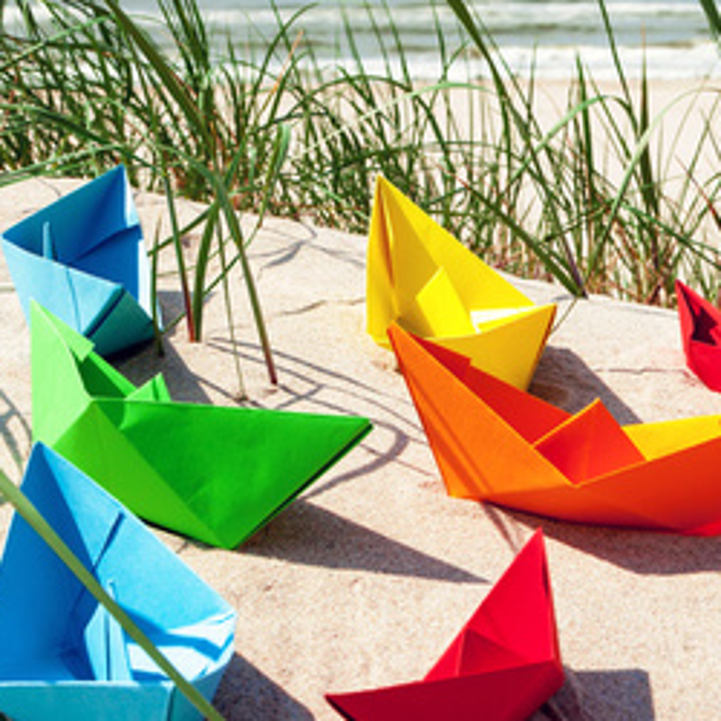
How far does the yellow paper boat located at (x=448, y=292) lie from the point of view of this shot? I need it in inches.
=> 37.5 inches
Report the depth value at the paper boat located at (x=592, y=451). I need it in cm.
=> 77.4 centimeters
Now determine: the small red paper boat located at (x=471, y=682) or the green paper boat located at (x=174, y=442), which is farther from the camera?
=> the green paper boat
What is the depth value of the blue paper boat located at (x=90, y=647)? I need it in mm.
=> 646 millimeters
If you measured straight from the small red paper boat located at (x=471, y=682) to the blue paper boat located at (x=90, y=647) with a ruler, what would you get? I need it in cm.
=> 15.8 centimeters
